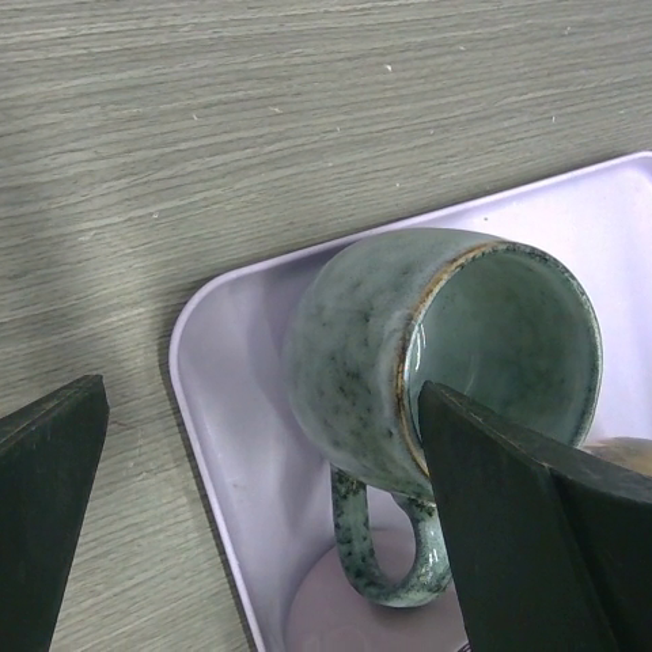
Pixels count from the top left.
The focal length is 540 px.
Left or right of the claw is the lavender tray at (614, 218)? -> right
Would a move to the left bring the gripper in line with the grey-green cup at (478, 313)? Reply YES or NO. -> NO
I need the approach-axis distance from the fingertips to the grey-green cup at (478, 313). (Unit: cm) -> about 5.5 centimetres
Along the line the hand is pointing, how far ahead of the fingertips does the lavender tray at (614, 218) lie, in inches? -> about 6.0 inches
